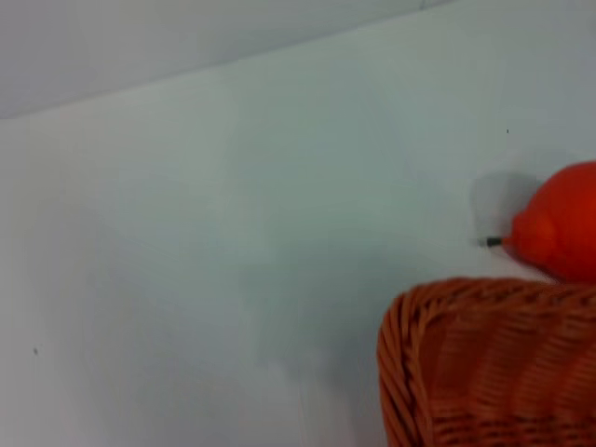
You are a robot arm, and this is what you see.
- camera to the spot at (295,372) distance pls
Answer in inches. A rough figure will do. Reply in plain English.
- The spot at (295,372) sits about 12 in away.
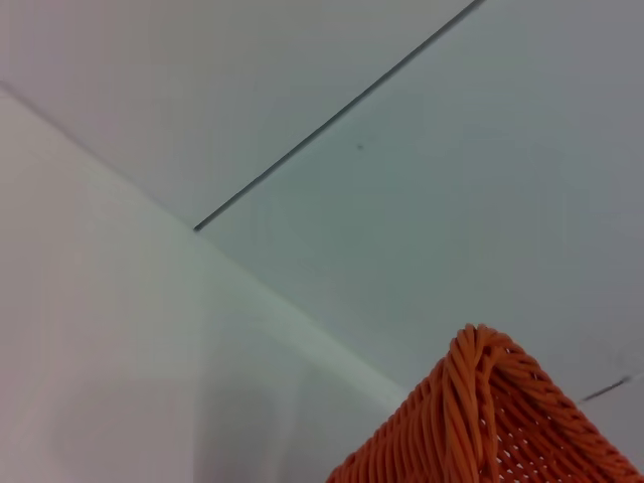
- camera to the spot at (76,209) distance pls
Answer in inches. A rough figure will do. Reply in plain English.
- The spot at (76,209) sits about 14 in away.
